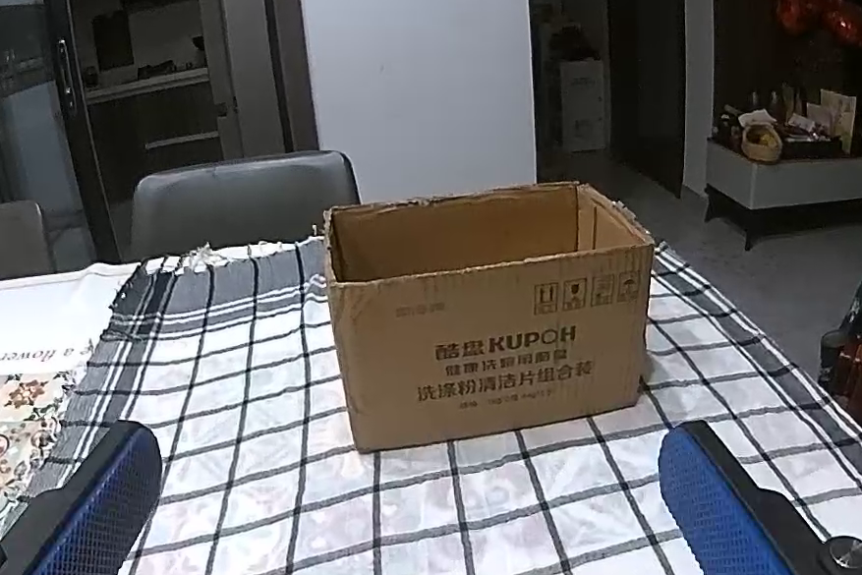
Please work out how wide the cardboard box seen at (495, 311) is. 22.7 cm.
